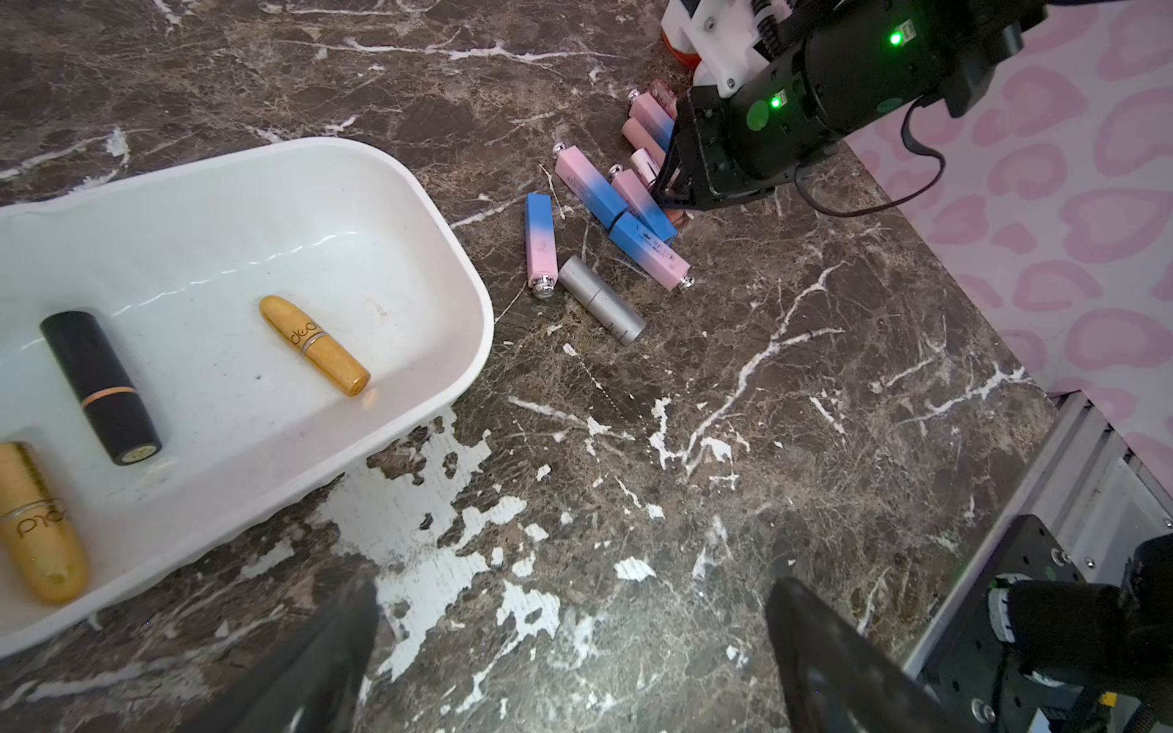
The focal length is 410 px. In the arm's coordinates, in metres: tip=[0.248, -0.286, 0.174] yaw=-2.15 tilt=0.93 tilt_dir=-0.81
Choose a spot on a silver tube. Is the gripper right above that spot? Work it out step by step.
Silver tube: at (600, 298)
Spot straight below the gripper: (492, 574)
Gap right in the picture ≈ 0.063 m
Gap up in the picture ≈ 0.174 m
Picture right, in the arm's axes = (cos(yaw), sin(yaw)) = (cos(-2.15), sin(-2.15)) = (-0.547, -0.837)
Picture up, in the arm's axes = (-sin(yaw), cos(yaw)) = (0.837, -0.547)
Move = gap right × picture right + gap up × picture up = 0.063 × (-0.547, -0.837) + 0.174 × (0.837, -0.547) = (0.111, -0.148) m
Goal = tip + move = (0.248, -0.286) + (0.111, -0.148) = (0.359, -0.434) m
Length of the move = √(0.111² + (-0.148)²) = 0.185 m
Lined up (within 0.02 m)? 0.185 ≥ 0.02, so no
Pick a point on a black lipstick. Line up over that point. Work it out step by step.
Black lipstick: at (99, 383)
Spot straight below the gripper: (492, 574)
Gap right in the picture ≈ -0.200 m
Gap up in the picture ≈ 0.082 m
Picture right, in the arm's axes = (cos(yaw), sin(yaw)) = (cos(-2.15), sin(-2.15)) = (-0.547, -0.837)
Picture up, in the arm's axes = (-sin(yaw), cos(yaw)) = (0.837, -0.547)
Move = gap right × picture right + gap up × picture up = -0.200 × (-0.547, -0.837) + 0.082 × (0.837, -0.547) = (0.178, 0.123) m
Goal = tip + move = (0.248, -0.286) + (0.178, 0.123) = (0.426, -0.163) m
Length of the move = √(0.178² + 0.123²) = 0.216 m
Lined up to begin with (within 0.02 m)? 0.216 ≥ 0.02, so no
